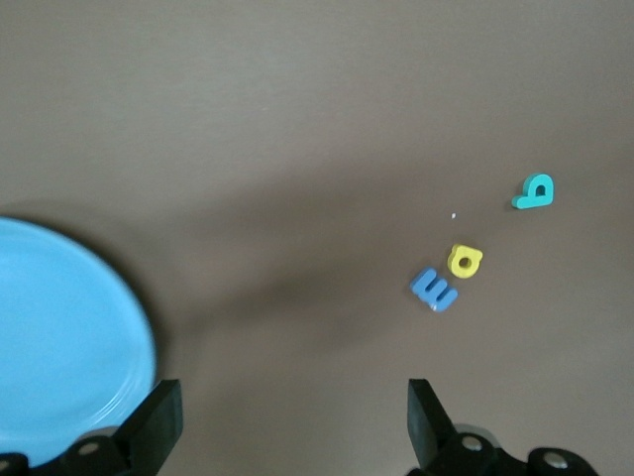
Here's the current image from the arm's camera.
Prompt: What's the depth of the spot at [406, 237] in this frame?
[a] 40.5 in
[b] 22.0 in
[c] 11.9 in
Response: c

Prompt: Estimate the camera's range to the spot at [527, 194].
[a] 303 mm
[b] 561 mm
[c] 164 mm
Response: a

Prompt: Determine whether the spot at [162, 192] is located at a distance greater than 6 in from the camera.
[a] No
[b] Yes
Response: b

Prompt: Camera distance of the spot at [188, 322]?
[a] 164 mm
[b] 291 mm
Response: b

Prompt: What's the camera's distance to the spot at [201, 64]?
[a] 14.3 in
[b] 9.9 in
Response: b

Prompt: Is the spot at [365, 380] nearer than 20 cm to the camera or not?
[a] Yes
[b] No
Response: b

